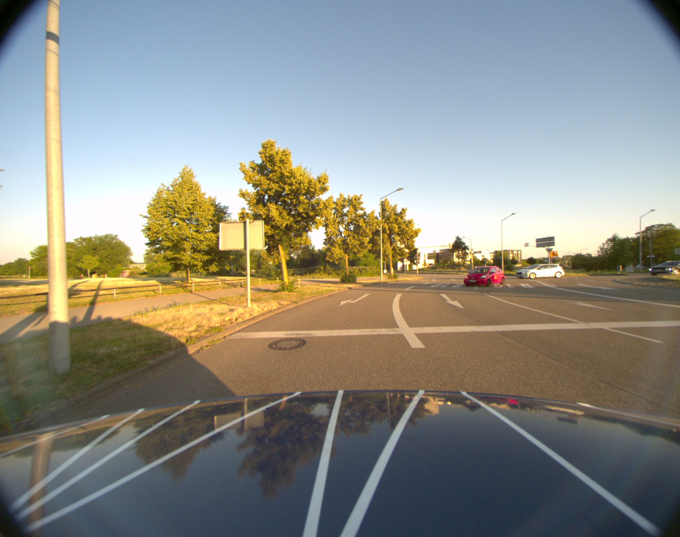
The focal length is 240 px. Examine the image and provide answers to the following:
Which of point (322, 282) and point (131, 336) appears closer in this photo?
point (131, 336)

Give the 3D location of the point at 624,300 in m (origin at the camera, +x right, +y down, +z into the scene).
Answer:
(10.81, 1.12, 9.11)

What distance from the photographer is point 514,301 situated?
391 inches

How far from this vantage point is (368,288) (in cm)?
1941

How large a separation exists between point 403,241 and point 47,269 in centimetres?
3276

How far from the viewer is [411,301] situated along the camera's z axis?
35.0 ft

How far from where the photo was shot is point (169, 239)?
18.3 metres

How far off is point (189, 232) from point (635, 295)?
79.4ft

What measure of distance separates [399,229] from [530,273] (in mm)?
14979

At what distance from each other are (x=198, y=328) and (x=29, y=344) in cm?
353

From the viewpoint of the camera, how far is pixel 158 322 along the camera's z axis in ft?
24.5

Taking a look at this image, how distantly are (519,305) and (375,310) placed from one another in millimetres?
5283

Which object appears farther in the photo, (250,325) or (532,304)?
(532,304)

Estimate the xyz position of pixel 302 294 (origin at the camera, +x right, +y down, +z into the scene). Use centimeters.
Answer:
(-244, 145, 1483)

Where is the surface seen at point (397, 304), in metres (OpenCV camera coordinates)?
(2.39, 1.42, 10.11)

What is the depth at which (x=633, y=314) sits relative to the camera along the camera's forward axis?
6.74 m

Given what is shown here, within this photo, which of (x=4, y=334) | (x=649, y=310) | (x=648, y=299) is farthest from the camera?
(x=648, y=299)

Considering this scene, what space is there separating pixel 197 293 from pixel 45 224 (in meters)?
14.0

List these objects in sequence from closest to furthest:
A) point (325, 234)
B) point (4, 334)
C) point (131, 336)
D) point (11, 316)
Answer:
point (131, 336)
point (4, 334)
point (11, 316)
point (325, 234)

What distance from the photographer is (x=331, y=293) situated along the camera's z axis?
610 inches

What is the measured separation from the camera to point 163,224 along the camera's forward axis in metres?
16.4

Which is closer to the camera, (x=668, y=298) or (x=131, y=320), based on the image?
(x=131, y=320)

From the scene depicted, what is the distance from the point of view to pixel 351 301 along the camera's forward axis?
11593 mm
